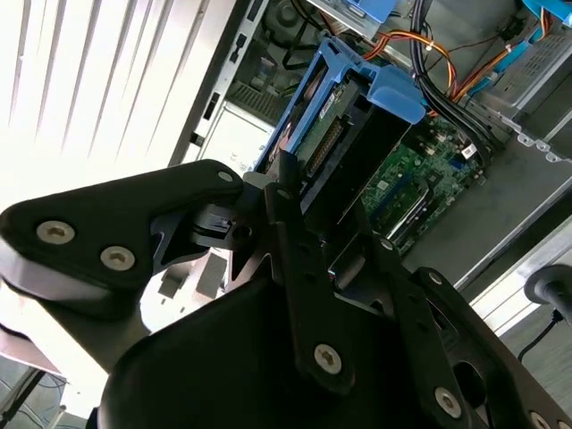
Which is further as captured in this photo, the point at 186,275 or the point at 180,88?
the point at 186,275

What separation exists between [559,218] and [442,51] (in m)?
0.197

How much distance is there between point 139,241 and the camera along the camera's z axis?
7.5 centimetres

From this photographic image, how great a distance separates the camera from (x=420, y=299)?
0.308ft

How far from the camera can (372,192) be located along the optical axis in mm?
511

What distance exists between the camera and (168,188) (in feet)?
0.308

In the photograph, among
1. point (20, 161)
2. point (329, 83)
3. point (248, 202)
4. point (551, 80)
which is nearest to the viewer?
point (248, 202)

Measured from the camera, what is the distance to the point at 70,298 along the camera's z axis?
6.5 centimetres

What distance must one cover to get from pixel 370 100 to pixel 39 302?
104mm

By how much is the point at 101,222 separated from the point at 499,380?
102 millimetres

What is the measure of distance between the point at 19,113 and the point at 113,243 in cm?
58.3

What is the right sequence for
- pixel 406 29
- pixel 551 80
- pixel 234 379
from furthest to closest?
pixel 551 80 > pixel 406 29 > pixel 234 379

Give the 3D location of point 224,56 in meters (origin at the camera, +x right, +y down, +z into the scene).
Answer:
(-0.050, -0.130, 0.293)

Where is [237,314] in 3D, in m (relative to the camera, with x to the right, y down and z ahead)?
(-0.010, 0.021, 0.073)

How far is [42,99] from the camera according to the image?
49.8cm

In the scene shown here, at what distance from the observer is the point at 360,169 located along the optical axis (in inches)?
5.14

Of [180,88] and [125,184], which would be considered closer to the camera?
[125,184]

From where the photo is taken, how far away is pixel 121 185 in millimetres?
87

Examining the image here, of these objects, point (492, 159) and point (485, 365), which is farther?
point (492, 159)

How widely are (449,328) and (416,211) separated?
14.09 inches

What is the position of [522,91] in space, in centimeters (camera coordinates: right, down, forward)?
(21.9, -11.1, 32.2)

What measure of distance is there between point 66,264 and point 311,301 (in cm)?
4.8

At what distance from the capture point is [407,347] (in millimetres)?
76
